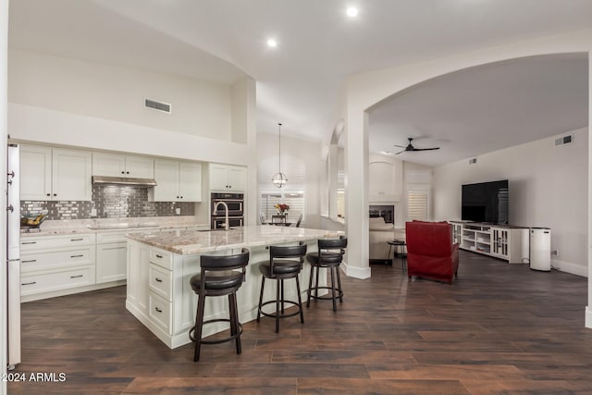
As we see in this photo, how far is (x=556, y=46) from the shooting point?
10.8 feet

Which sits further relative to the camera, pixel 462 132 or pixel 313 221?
pixel 313 221

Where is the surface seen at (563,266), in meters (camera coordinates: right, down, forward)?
(5.10, 1.32, 5.59)

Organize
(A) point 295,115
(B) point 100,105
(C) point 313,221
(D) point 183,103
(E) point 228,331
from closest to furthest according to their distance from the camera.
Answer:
(E) point 228,331 → (B) point 100,105 → (D) point 183,103 → (A) point 295,115 → (C) point 313,221

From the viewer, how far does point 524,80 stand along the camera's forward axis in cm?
424

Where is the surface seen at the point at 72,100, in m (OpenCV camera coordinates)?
(-3.40, -1.48, 4.47)

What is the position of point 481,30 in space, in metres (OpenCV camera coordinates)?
(2.14, -1.92, 3.38)

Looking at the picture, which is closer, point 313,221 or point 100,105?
point 100,105

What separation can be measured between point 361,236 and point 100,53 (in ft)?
16.5

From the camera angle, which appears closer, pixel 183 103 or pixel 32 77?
pixel 32 77

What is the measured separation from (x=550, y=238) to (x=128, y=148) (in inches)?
312

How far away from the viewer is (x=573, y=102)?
4.55 m

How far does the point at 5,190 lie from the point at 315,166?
10.1m

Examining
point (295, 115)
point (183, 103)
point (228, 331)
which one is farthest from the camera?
point (295, 115)

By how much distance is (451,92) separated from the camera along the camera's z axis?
489cm

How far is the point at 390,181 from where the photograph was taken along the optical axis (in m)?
11.3

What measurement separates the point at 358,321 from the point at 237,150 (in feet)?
13.1

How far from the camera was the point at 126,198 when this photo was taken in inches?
203

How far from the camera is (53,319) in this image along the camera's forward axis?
3.22 metres

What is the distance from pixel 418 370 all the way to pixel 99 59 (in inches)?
230

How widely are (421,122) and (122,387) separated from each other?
6586 millimetres

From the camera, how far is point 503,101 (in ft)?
16.0

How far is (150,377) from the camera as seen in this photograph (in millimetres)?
2150
